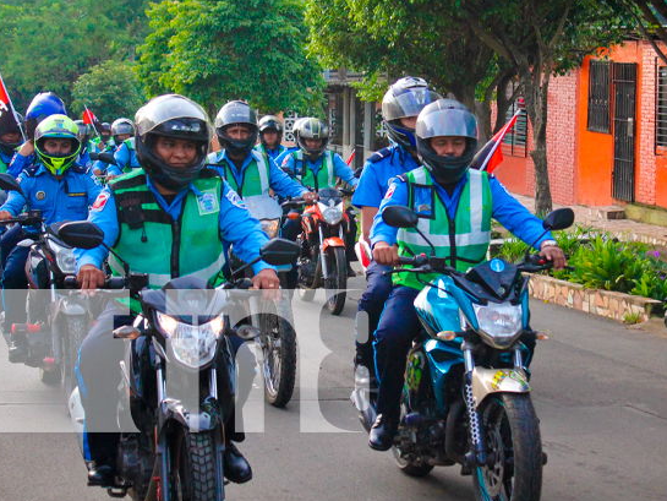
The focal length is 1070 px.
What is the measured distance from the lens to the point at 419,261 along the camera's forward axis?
15.7 ft

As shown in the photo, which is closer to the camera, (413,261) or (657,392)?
(413,261)

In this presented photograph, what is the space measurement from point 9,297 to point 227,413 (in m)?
4.30

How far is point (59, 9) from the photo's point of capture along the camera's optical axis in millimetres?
46999

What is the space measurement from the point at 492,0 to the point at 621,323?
6.81m

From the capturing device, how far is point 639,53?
1892cm

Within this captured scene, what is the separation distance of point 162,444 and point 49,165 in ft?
15.3

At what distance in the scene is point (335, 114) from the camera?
137ft

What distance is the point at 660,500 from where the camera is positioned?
5.17 m

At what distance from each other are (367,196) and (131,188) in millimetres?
1994

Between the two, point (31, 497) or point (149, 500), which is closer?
point (149, 500)

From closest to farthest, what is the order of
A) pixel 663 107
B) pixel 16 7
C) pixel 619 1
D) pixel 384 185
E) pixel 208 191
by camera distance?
pixel 208 191 → pixel 384 185 → pixel 619 1 → pixel 663 107 → pixel 16 7

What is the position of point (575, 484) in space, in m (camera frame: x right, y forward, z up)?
(1.23, 5.42, -1.19)

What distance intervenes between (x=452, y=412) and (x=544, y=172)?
11.0 meters

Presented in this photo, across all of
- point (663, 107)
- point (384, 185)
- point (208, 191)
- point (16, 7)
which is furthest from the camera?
point (16, 7)

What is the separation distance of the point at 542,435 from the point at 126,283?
3.05 m

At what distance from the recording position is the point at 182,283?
13.4 feet

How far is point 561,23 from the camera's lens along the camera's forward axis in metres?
14.8

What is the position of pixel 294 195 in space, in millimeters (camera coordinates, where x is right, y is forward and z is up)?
(-327, 8901, 460)

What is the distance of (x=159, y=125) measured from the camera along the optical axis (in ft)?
14.5

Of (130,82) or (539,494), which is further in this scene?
(130,82)

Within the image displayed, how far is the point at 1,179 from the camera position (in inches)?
276

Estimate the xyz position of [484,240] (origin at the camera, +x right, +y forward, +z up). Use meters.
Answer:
(0.74, 5.24, 0.05)
